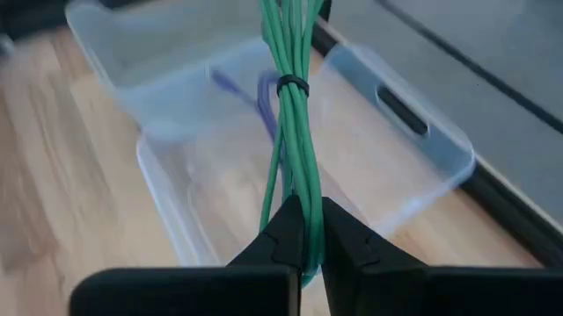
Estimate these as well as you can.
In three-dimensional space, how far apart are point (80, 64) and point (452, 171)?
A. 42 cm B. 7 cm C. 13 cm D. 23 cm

A. 42 cm

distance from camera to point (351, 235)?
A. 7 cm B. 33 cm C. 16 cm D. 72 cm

A. 7 cm

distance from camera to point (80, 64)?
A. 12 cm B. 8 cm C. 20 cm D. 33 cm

D. 33 cm

